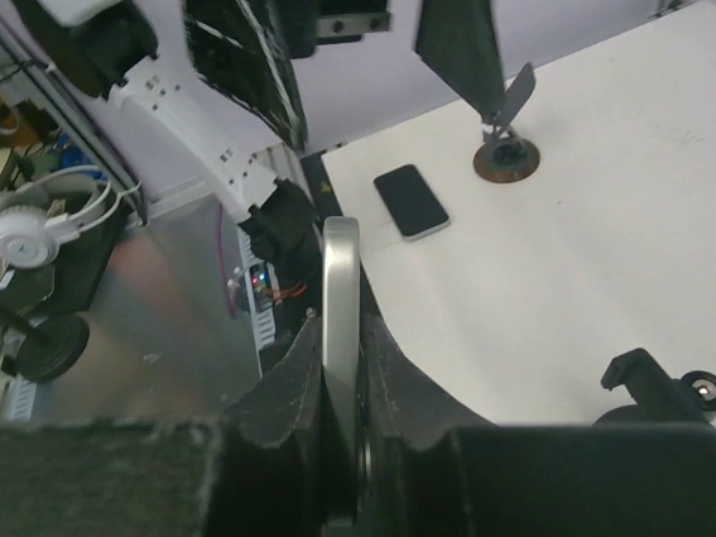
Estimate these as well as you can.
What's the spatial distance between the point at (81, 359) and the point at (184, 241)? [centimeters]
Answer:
~23.5 centimeters
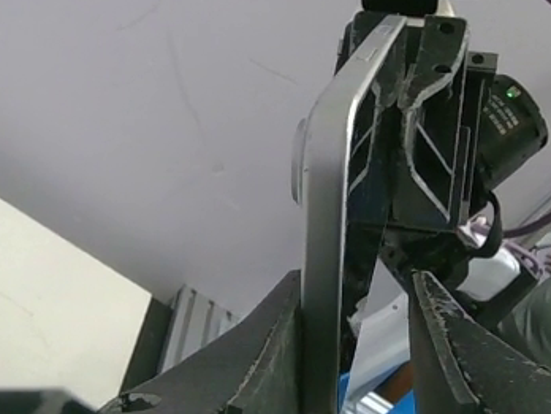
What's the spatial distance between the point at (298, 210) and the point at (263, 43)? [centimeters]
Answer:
~21.9 centimeters
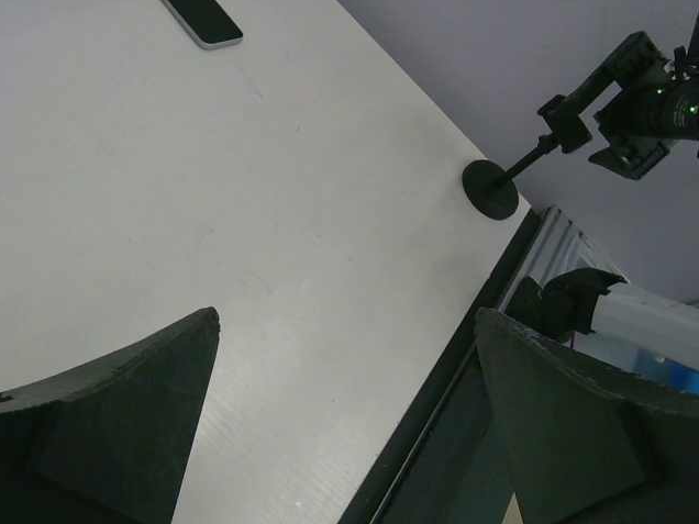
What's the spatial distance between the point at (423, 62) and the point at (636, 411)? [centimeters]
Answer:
~80.9 centimeters
